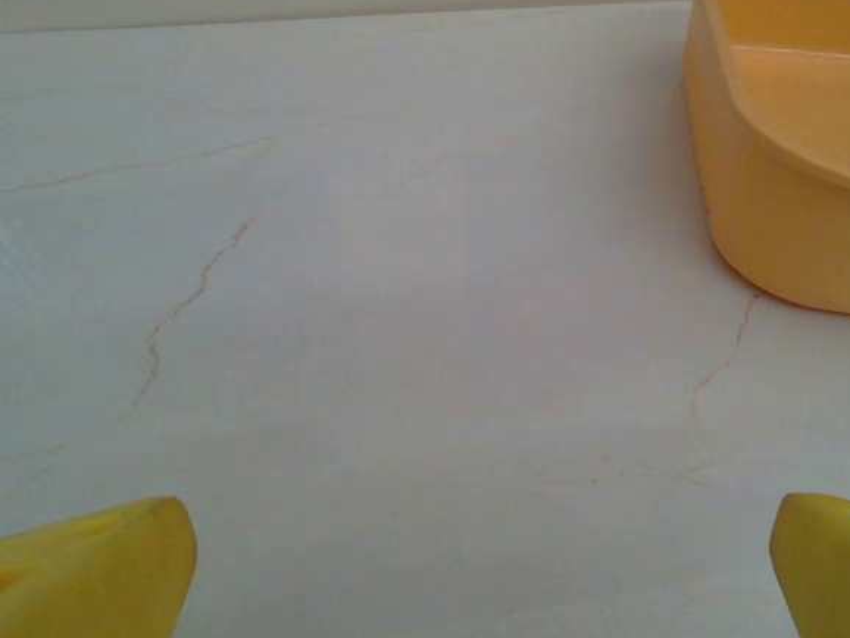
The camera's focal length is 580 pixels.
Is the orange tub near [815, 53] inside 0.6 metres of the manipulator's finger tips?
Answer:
Yes
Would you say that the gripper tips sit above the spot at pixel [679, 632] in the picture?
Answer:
Yes
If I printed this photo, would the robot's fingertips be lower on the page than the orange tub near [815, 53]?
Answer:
Yes
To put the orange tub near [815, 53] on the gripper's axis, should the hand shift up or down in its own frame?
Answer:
Up
